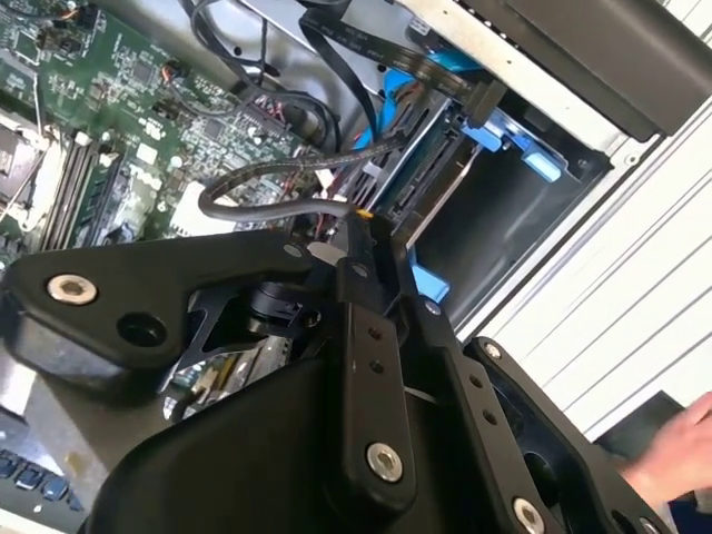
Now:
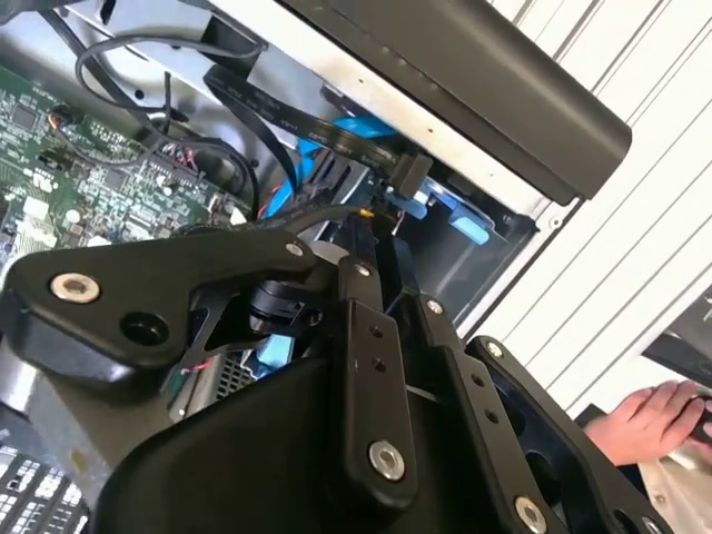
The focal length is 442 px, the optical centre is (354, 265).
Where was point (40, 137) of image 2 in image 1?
[153, 89]
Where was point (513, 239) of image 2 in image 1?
[586, 180]
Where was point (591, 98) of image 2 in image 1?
[682, 30]
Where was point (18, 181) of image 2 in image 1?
[134, 129]
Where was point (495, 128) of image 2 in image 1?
[574, 60]
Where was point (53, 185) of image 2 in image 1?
[162, 133]
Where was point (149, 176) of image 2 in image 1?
[242, 127]
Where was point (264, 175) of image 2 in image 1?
[346, 126]
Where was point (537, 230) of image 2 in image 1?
[612, 168]
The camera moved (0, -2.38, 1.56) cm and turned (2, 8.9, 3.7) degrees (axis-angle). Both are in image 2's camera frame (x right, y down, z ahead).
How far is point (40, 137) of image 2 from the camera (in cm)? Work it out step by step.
Match in image 1: (153, 89)
Lens distortion: small
Without the rotation = (153, 89) rotated by (-2, -8.9, -3.7) degrees = (55, 108)
Disparity in y = 108 − 137 = -29 px
Pixels from centre = 108 − 265 = -157 px
Depth = (focal length × move down − pixels from centre × move ahead) ÷ disparity = (442 × (-2.38) − (-157) × 1.56) ÷ (-29) = (-1051.96 − (-244.92)) ÷ (-29) = -807.04 ÷ (-29) = 27.8 cm
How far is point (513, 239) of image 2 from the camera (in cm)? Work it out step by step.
Match in image 1: (586, 180)
Lens distortion: small
Without the rotation = (586, 180) rotated by (-2, -8.9, -3.7) degrees = (498, 189)
Disparity in y = 189 − 239 = -50 px
Pixels from centre = 189 − 265 = -76 px
Depth = (focal length × move down − pixels from centre × move ahead) ÷ disparity = (442 × (-2.38) − (-76) × 1.56) ÷ (-50) = (-1051.96 − (-118.56)) ÷ (-50) = -933.4 ÷ (-50) = 18.7 cm
